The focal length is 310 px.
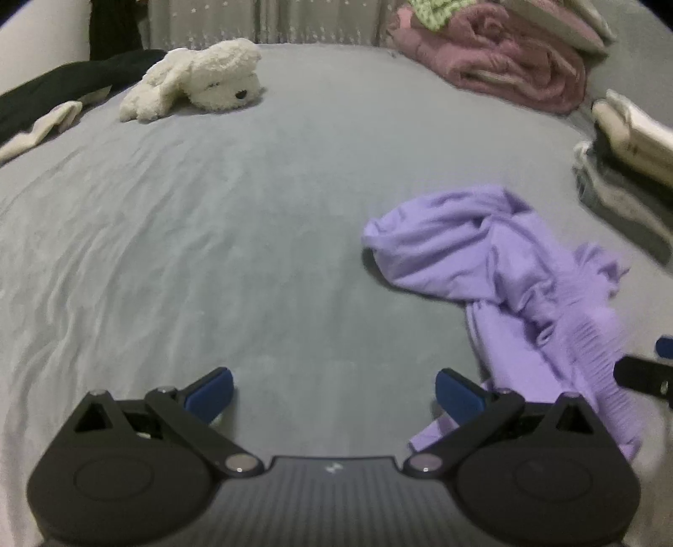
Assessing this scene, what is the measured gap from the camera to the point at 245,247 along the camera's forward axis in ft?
0.715

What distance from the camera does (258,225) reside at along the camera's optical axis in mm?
234

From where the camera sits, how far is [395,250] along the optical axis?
19.4 centimetres

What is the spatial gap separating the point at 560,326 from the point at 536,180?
11.58 inches

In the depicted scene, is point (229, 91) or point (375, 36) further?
point (375, 36)

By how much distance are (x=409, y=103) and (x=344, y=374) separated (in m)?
0.528

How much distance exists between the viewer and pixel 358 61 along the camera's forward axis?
75.3 cm

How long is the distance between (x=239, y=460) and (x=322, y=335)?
12.2 centimetres

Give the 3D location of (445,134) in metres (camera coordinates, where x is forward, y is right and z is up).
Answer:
(0.400, 0.163, 0.238)

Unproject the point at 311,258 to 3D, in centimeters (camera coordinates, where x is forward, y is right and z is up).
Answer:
(21.7, -1.6, 2.6)

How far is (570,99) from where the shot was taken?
25.64 inches

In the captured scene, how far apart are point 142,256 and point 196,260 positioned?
0.154 ft

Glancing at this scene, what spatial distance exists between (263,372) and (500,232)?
185mm

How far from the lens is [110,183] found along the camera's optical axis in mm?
267

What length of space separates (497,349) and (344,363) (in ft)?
0.295

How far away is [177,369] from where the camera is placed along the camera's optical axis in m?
0.156

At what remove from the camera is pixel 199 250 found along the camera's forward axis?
0.697 feet

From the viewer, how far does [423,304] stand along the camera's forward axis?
0.655 ft

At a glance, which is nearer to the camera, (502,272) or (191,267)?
(502,272)

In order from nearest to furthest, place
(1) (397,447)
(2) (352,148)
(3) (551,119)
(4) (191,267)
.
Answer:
(1) (397,447) → (4) (191,267) → (2) (352,148) → (3) (551,119)

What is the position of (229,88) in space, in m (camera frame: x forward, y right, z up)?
(0.388, -0.161, 0.320)

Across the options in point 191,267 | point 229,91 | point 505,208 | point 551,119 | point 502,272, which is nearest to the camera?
point 502,272
